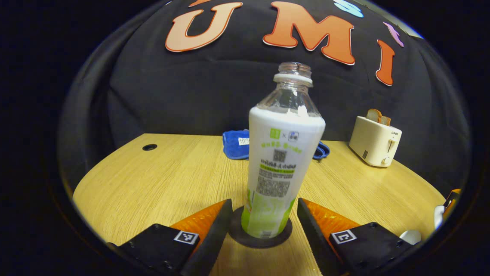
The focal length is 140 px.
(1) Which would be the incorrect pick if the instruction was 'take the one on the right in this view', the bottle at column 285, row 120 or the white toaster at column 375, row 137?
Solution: The bottle
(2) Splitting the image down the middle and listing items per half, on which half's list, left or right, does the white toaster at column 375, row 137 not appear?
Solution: Left
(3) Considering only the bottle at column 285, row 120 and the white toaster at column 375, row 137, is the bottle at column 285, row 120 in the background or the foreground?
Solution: The foreground
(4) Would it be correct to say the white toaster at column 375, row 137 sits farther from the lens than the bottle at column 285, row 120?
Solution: Yes
